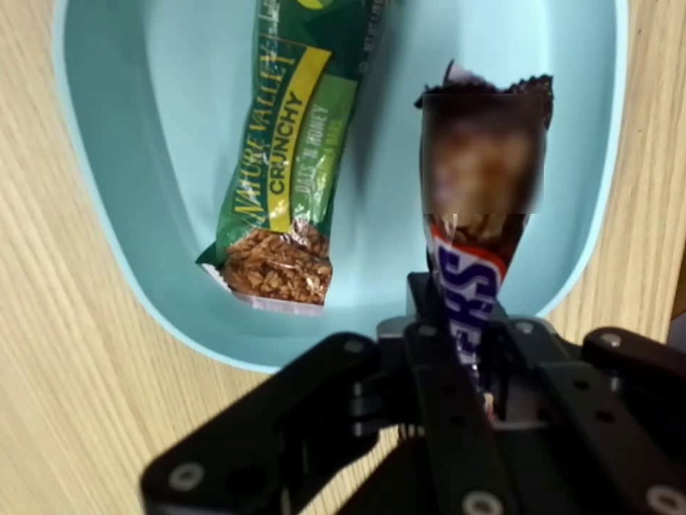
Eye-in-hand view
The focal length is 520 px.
[request] Pixel (x=116, y=96) and pixel (x=171, y=235): which is further from the camera?
[reply] Pixel (x=171, y=235).
[request] Pixel (x=238, y=285) and pixel (x=414, y=260): which is further from the camera?
[reply] Pixel (x=414, y=260).
[request] Pixel (x=314, y=244) and pixel (x=672, y=231): which is further from the camera?
[reply] Pixel (x=672, y=231).
[request] Please report the distance between the lens and pixel (x=190, y=178).
[reply] Around 21.5 centimeters.
